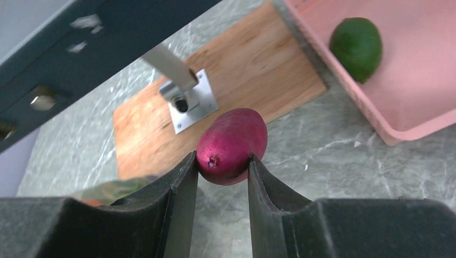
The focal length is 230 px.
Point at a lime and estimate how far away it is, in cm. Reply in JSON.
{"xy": [355, 41], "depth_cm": 29.3}
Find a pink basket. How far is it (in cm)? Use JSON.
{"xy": [404, 99], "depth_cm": 29.9}
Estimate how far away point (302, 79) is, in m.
0.36
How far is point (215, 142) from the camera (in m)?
0.13
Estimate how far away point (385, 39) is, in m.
0.33
